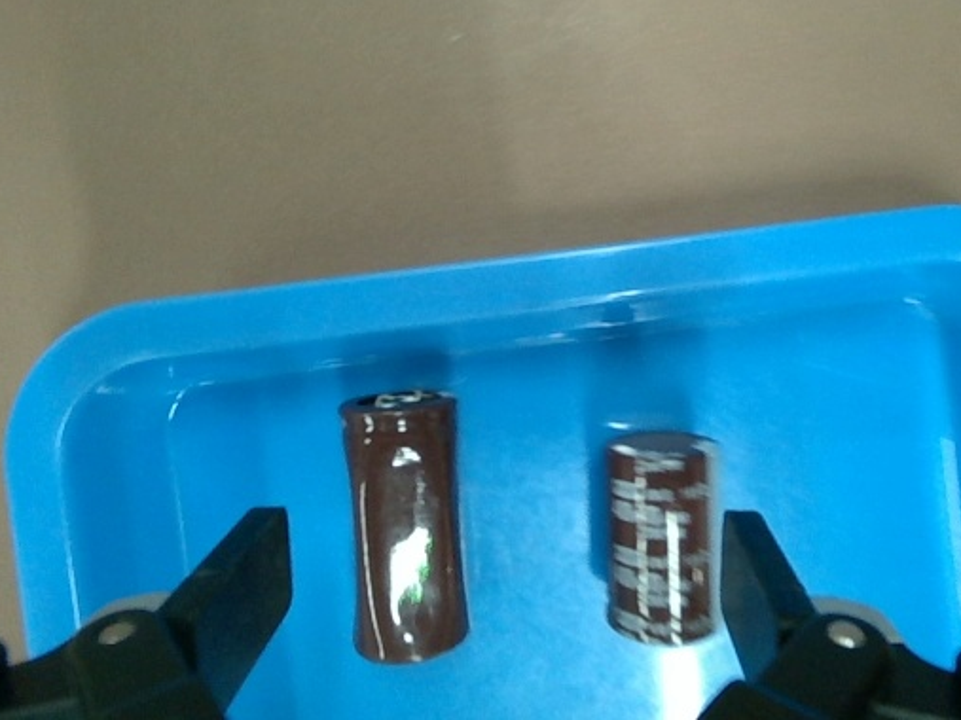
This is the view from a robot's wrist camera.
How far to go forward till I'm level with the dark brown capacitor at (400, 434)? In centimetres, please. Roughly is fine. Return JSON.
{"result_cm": 1}
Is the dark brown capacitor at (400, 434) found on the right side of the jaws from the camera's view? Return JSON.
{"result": false}
